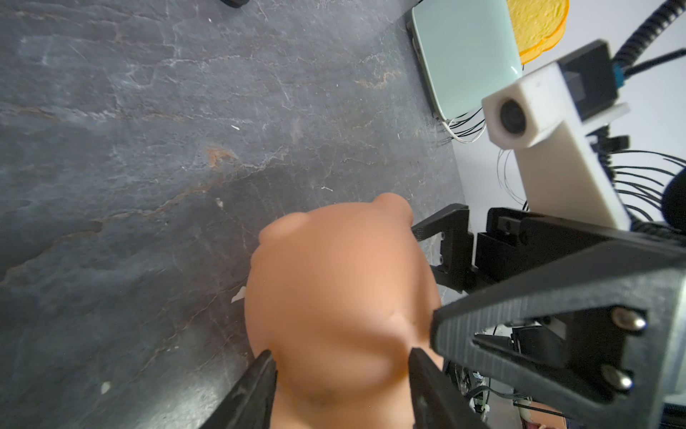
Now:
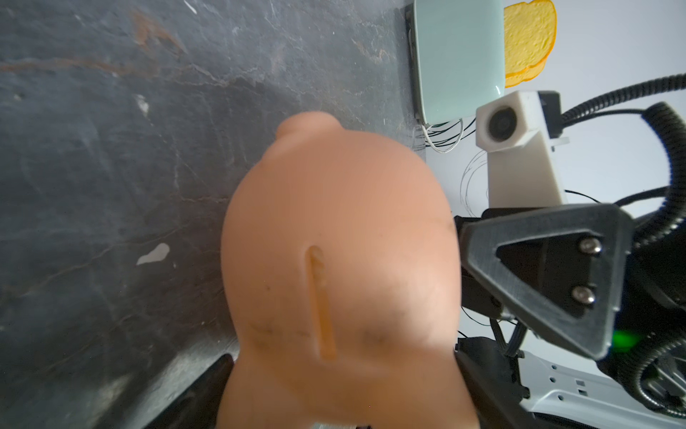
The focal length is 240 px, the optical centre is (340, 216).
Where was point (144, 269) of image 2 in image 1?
[235, 304]
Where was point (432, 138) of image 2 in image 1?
[456, 130]
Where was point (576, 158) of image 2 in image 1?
[629, 114]
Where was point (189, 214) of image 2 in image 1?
hidden
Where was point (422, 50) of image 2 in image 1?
[428, 54]
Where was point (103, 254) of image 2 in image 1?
[214, 299]
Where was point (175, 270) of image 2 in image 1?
hidden
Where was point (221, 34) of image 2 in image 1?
[256, 135]
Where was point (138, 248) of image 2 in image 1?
[230, 292]
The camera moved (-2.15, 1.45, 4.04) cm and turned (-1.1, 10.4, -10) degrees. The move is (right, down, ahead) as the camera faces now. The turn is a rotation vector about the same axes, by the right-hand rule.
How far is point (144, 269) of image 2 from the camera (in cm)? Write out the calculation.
In image 1: (235, 304)
Lens distortion: small
Without the rotation = (235, 304) rotated by (1.1, -10.4, 10) degrees = (164, 283)
Parallax in x = 164 − 144 = 20 px
Pixels from centre = 164 − 340 = -176 px
Depth = (focal length × move right − pixels from centre × move ahead) ÷ parallax = (240 × (-2.15) − (-176) × 4.04) ÷ 20 = (-516 − (-711.04)) ÷ 20 = 195.04 ÷ 20 = 9.8 cm
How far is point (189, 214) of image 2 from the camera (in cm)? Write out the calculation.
In image 1: hidden, so can't triangulate
Depth ≈ 10.6 cm
